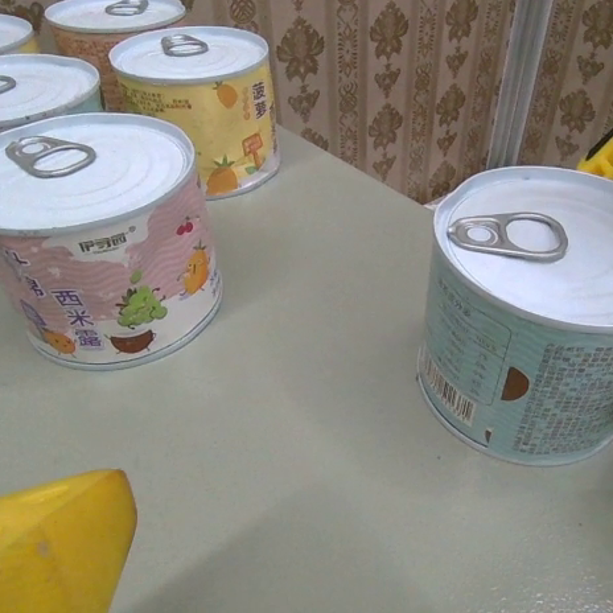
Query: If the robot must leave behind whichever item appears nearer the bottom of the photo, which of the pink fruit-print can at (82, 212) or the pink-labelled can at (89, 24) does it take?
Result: the pink-labelled can
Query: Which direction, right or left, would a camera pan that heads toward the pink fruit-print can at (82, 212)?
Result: left
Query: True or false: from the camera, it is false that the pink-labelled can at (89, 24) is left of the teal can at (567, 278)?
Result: false
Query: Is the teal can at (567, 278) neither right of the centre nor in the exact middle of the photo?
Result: no
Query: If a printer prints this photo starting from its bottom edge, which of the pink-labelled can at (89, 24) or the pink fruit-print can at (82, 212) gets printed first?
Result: the pink fruit-print can
